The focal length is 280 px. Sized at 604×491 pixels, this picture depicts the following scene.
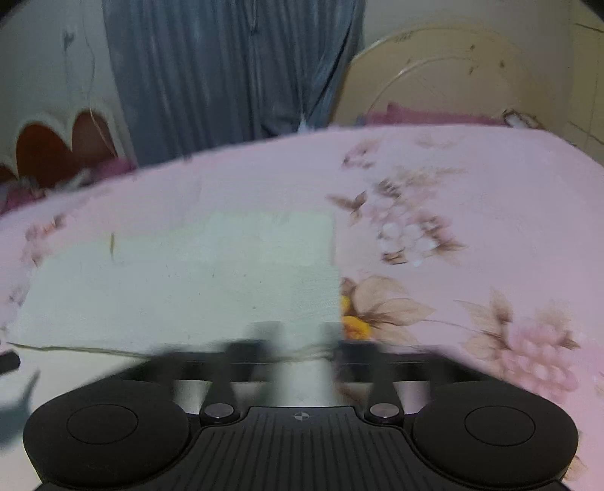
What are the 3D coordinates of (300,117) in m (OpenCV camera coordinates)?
(-0.011, -0.765, 1.363)

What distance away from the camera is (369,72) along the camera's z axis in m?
1.248

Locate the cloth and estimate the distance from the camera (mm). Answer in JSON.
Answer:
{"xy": [188, 283], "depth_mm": 246}

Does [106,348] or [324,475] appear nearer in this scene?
[324,475]

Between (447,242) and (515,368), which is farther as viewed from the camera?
(447,242)

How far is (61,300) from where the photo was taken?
24.0 centimetres

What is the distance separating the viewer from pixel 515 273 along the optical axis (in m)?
0.212

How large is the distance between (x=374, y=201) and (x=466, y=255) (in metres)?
0.129

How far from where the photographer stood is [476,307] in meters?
0.196

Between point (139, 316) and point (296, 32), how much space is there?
58.48 inches

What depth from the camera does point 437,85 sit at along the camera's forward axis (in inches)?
50.52

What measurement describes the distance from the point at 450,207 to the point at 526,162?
0.277 meters

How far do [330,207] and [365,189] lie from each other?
60 millimetres

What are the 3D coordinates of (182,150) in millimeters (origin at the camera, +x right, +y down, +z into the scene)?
(-687, -629, 1415)

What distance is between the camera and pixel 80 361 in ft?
0.611

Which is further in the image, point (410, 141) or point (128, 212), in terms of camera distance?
point (410, 141)

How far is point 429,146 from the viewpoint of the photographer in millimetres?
427

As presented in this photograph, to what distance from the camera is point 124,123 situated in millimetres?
1260
